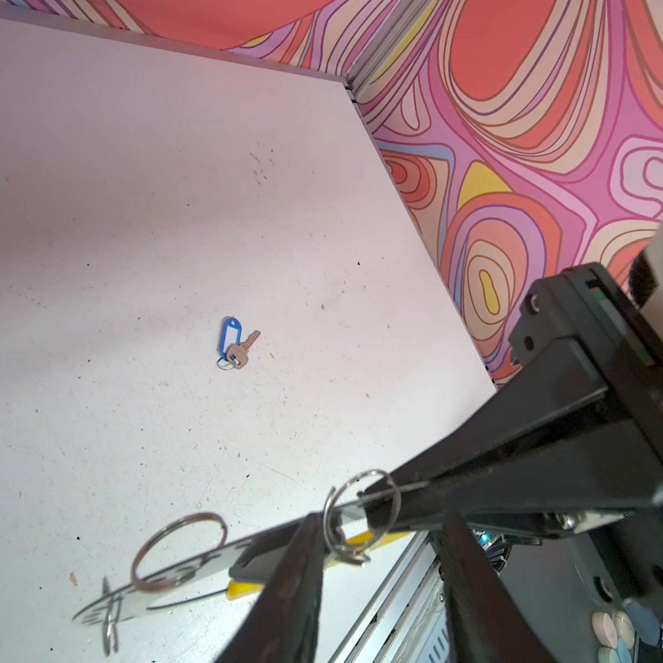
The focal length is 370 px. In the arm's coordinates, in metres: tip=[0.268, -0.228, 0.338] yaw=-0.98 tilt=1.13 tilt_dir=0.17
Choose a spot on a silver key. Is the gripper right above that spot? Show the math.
Silver key: at (239, 351)
Where the gripper would land: (120, 545)
Error right in the image ~ 0.065 m
Error up in the image ~ 0.185 m
Image right, in the arm's axes = (cos(yaw), sin(yaw)) = (cos(-0.98), sin(-0.98)) = (0.557, -0.830)
Image up, in the arm's axes = (-sin(yaw), cos(yaw)) = (0.830, 0.557)
Move = error right * image right + error up * image up = 0.065 * (0.557, -0.830) + 0.185 * (0.830, 0.557) = (0.190, 0.049) m
Target = tip + move = (0.268, -0.228) + (0.190, 0.049) = (0.458, -0.179) m
Length of the move = sqrt(0.190**2 + 0.049**2) = 0.196 m
Lined up (within 0.02 m)? 0.196 >= 0.02, so no
